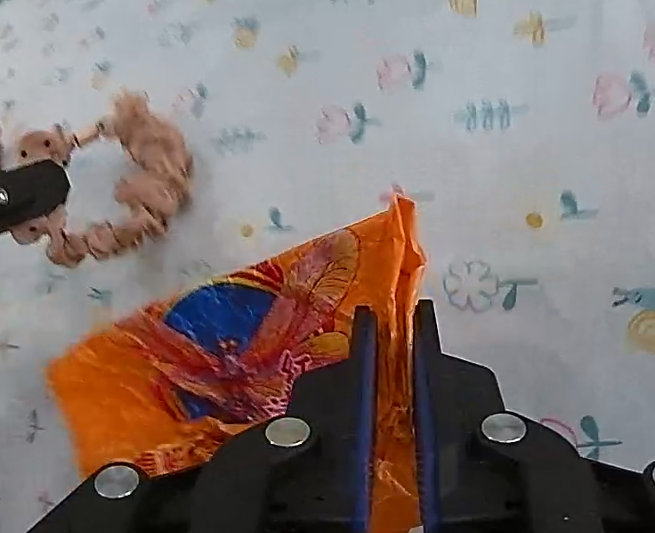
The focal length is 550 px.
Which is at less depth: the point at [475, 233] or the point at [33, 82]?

Looks like the point at [475, 233].

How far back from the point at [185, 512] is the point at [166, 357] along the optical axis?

Close to 0.072 m.

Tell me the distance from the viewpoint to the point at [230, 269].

About 0.192 m from the camera.

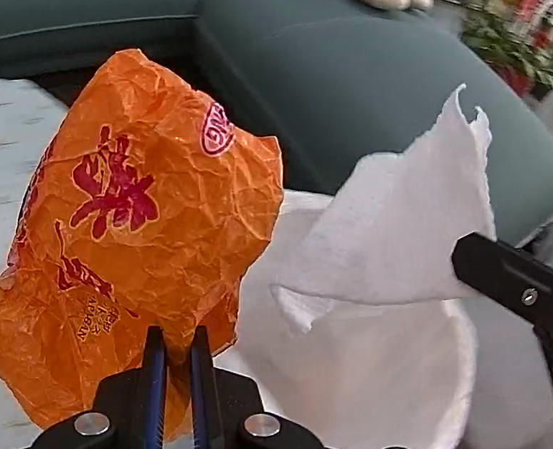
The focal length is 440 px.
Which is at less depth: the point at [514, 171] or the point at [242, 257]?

Looks like the point at [242, 257].

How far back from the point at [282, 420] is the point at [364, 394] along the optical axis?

Close to 0.374 m.

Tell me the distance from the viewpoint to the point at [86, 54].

About 0.810 m from the camera.

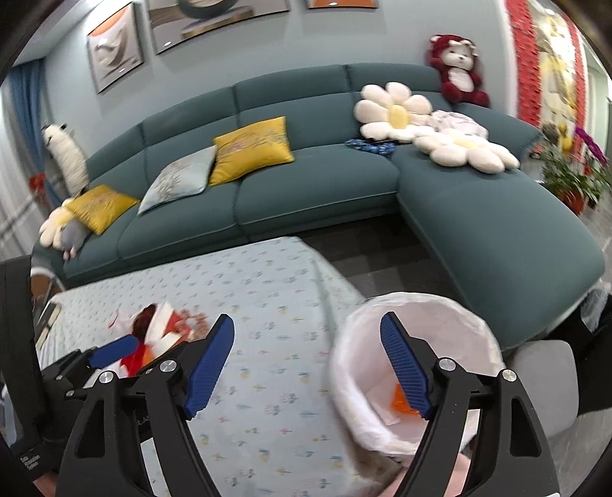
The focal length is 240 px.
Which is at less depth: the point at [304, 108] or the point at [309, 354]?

Looks like the point at [309, 354].

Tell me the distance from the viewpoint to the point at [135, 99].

About 1.083 m from the camera.

